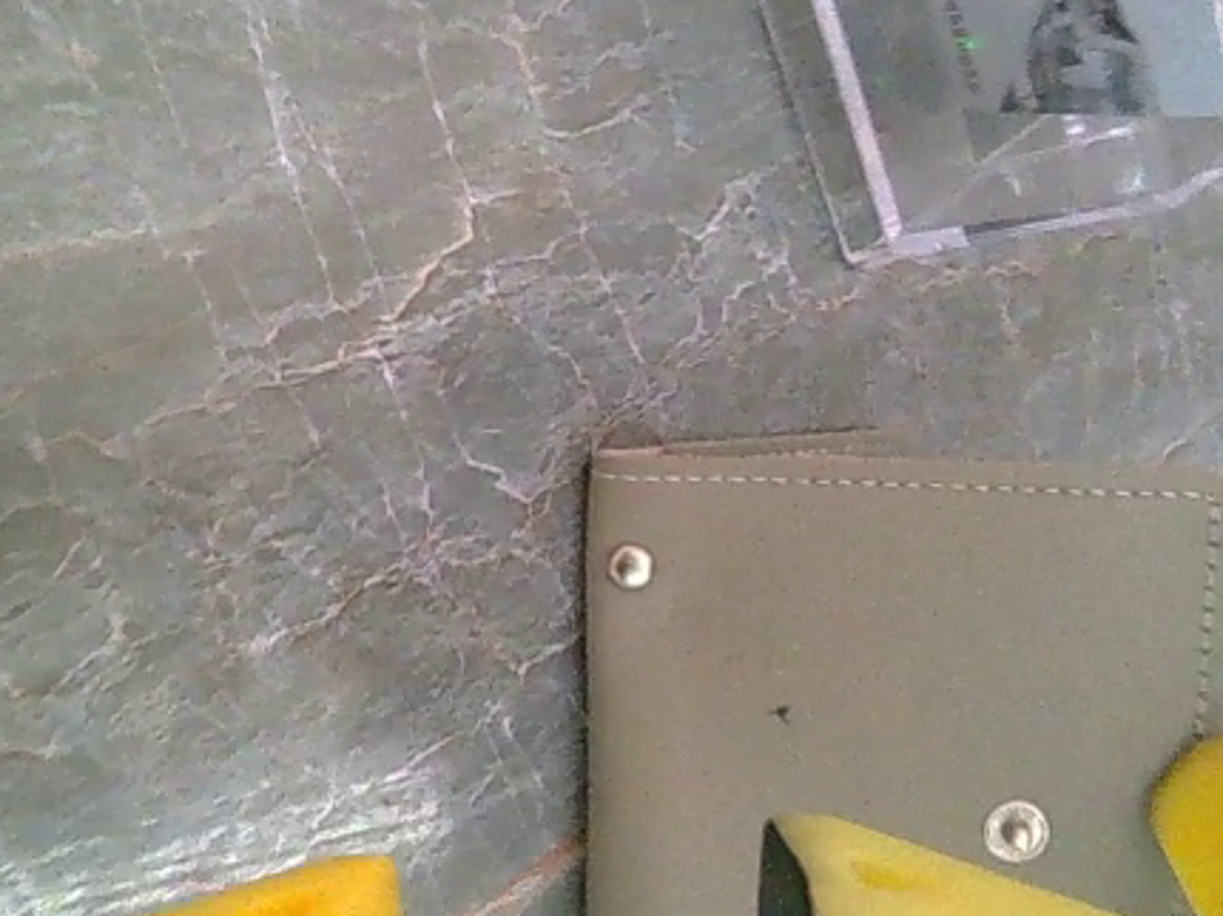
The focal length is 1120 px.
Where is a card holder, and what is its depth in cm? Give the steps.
Pixel: (908, 650)
Opposite edges: (590, 785), (1147, 791)
Apparent size = √((1147 - 590)² + (791 - 785)²) = 557 px
Actual size ≈ 7.8 cm
Distance from the camera = focal length · actual size / apparent size = 1120 · 7.8 / 557 = 15.7 cm
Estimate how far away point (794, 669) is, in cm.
15.7
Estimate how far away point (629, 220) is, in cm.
16.1
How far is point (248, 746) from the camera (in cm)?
14.0
